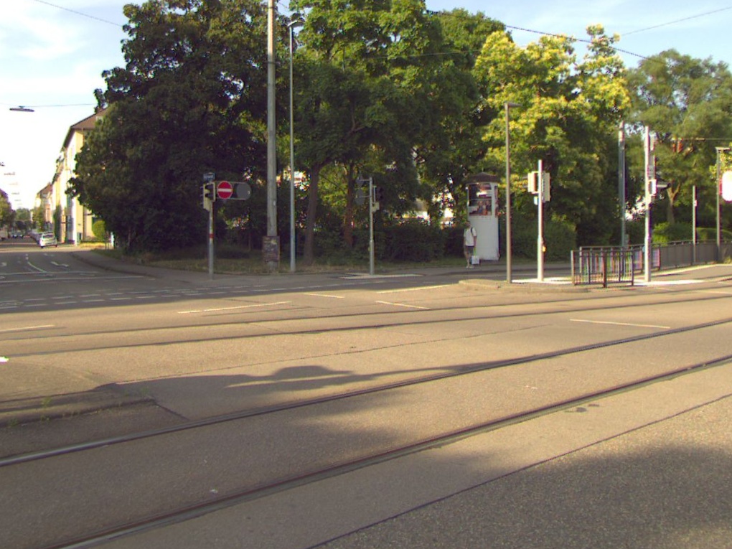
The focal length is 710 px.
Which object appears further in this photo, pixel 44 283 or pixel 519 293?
pixel 44 283

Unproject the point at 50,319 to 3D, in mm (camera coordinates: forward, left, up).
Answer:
(10967, 5134, -728)

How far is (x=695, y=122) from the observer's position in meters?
50.6

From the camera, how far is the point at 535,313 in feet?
40.6

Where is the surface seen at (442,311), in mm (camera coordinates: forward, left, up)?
(12447, -1252, -602)

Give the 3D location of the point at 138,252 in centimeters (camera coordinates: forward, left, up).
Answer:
(3390, 1128, 97)

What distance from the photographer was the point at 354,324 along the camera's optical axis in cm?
1086

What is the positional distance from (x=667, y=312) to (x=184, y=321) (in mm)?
8241

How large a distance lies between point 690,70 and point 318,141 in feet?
124

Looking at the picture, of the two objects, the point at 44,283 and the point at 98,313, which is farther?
the point at 44,283

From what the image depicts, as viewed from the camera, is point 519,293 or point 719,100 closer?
point 519,293

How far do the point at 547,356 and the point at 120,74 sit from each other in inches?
1036

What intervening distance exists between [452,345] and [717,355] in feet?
9.55

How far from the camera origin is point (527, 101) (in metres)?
38.3

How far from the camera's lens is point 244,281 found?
19608 mm

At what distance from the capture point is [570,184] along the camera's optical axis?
39624 millimetres

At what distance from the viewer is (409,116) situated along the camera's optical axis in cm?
2522

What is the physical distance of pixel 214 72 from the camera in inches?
1094

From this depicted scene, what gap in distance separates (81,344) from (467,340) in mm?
4913

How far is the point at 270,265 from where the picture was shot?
24.6 meters

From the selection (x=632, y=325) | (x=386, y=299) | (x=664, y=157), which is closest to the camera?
(x=632, y=325)

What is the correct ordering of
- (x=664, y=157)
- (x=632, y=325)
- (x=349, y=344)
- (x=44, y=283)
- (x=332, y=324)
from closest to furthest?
1. (x=349, y=344)
2. (x=332, y=324)
3. (x=632, y=325)
4. (x=44, y=283)
5. (x=664, y=157)

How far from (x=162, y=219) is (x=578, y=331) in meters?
27.7
